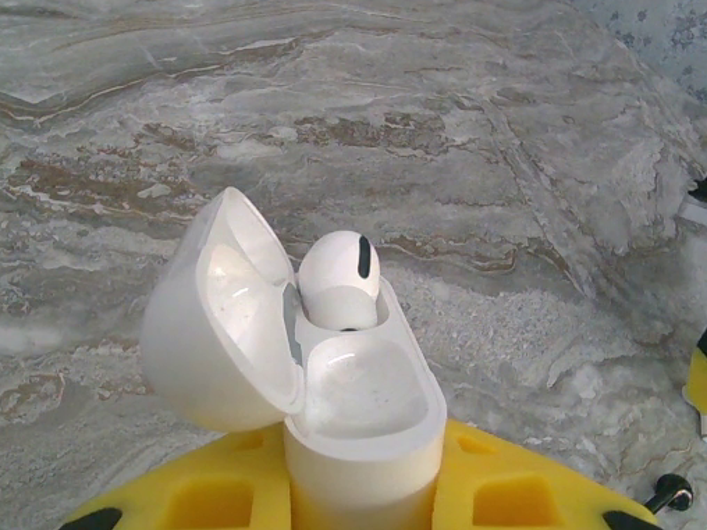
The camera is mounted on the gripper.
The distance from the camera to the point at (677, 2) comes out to 0.642 m.
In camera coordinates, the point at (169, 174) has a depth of 0.286 m.
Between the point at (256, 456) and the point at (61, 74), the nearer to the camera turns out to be the point at (256, 456).
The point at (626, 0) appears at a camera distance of 0.679 m.
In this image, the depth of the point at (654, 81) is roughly 0.586 m.
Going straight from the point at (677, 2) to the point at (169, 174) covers 0.660 m.
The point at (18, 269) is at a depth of 0.229 m.
